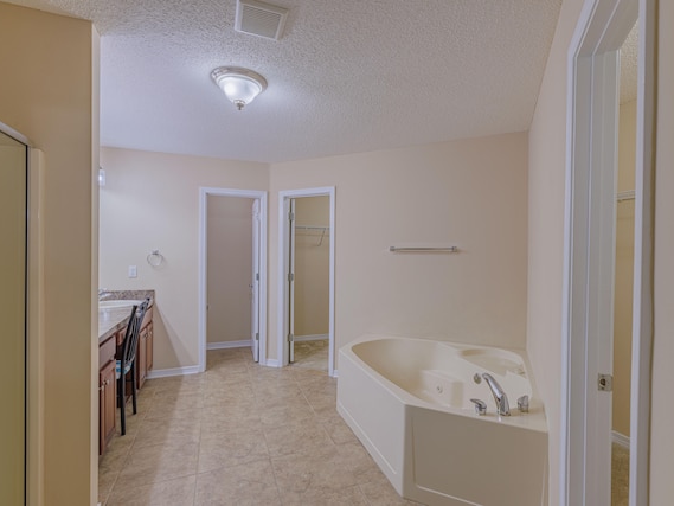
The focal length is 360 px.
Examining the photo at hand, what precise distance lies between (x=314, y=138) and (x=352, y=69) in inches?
51.5

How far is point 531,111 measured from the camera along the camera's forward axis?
252cm

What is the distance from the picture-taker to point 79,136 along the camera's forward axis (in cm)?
166

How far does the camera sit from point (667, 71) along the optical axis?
0.56 m

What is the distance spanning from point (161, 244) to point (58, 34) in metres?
2.52

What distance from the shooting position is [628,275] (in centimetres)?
244

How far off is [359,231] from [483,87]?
73.8 inches

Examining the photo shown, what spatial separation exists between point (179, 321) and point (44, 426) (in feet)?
7.82

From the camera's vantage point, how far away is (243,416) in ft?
9.78

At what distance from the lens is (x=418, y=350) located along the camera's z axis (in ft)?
10.7

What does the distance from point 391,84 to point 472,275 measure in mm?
1786

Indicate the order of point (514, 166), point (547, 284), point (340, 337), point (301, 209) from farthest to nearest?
point (301, 209) → point (340, 337) → point (514, 166) → point (547, 284)

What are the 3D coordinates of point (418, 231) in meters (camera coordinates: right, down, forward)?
(0.79, -0.20, 3.39)

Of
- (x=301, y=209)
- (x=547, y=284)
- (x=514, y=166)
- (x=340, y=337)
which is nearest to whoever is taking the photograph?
(x=547, y=284)

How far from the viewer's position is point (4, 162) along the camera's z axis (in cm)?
143

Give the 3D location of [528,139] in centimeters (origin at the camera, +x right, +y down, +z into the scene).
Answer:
(156, -92, 285)

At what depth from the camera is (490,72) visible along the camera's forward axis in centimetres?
199

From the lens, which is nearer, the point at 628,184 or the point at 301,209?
the point at 628,184

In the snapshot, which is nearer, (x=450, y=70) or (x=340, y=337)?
(x=450, y=70)

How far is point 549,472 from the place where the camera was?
5.42ft

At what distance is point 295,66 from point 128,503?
8.35ft

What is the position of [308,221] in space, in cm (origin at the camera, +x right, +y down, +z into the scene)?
(-41, -47, 534)

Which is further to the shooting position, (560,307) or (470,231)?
(470,231)
